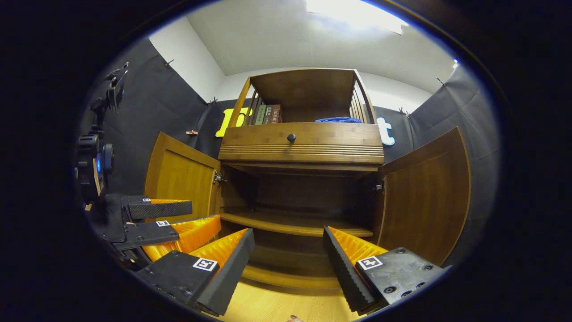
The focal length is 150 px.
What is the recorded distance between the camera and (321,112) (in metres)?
0.82

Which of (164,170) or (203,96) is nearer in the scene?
(164,170)

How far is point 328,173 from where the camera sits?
525mm

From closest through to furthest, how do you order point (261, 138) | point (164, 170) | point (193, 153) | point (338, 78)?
point (164, 170) < point (193, 153) < point (261, 138) < point (338, 78)

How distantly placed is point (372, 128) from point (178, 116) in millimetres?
1165

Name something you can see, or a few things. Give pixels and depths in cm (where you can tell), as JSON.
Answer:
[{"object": "blue cloth", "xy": [338, 119]}, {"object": "wooden shoe cabinet", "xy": [304, 147], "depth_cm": 41.1}]

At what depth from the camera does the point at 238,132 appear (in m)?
0.48

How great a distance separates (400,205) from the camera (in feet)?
0.76

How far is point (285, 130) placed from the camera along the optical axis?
1.457 ft

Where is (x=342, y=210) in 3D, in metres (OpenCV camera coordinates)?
(0.286, 0.268, 0.657)

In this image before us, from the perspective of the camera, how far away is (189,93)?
81.9 centimetres

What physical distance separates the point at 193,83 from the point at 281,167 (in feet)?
5.34

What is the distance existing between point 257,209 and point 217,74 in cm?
205.8

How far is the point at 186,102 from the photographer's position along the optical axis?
814mm

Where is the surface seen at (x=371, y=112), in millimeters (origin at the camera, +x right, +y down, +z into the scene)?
(299, -208, 415)

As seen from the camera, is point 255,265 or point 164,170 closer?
point 164,170

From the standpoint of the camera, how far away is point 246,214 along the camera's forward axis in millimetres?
577

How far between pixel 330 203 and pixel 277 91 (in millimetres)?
759
